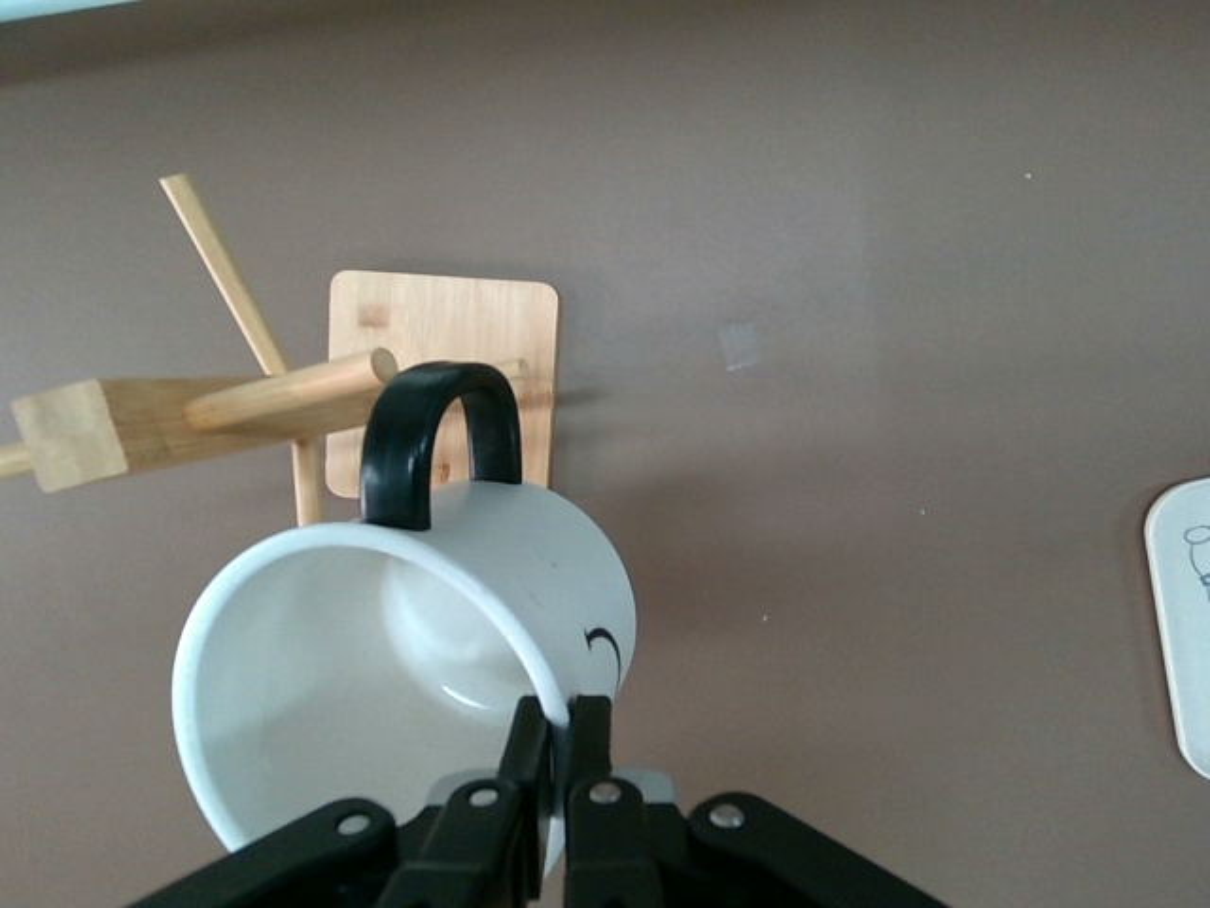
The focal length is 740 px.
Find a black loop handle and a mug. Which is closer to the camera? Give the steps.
Black loop handle: at (405, 417), depth ≈ 15.6 cm
Mug: at (360, 661), depth ≈ 21.1 cm
Depths: 15.6 < 21.1
Closer: black loop handle
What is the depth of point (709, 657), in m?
0.532
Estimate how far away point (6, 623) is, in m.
0.569
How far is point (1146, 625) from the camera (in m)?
0.508
